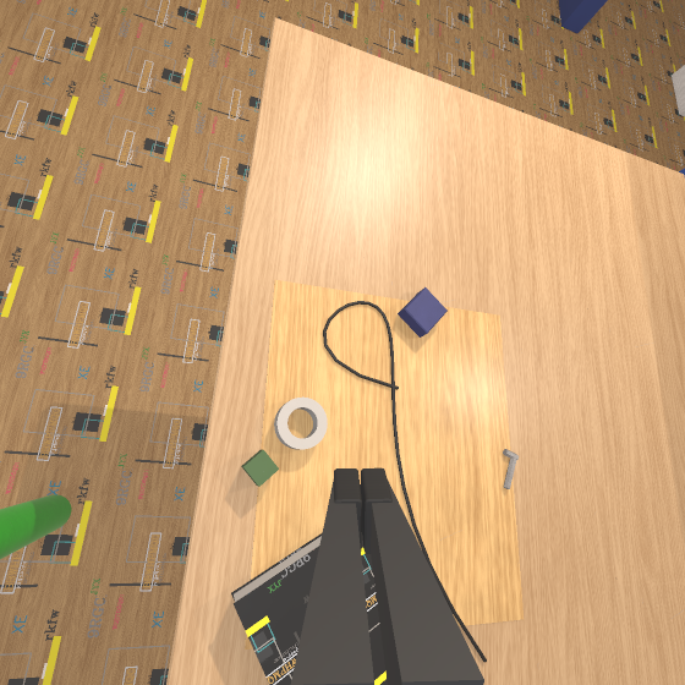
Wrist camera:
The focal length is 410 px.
**Question:** Say how far the block seen at 259,467 is from the hex key seen at 510,467. Roughly is fine. Spell it out.
**Answer:** thirty-one centimetres

**Question:** What distance is the block seen at 259,467 from the camera at? Roughly is fine. Spell it out.
**Answer:** forty centimetres

**Question:** Which lies at the greater depth: pixel 350,332 or pixel 182,82?
**Answer:** pixel 182,82

**Question:** Find the distance between pixel 610,202 and the camera. Roughly is fine. Spell it out.
**Answer:** seventy-one centimetres

**Question:** Which of pixel 98,674 and the hex key seen at 510,467 is at the front, depth-wise?
**Answer:** the hex key seen at 510,467

**Question:** How far back from the lens is pixel 677,604? Roughly is fine. Spell it out.
**Answer:** fifty-four centimetres

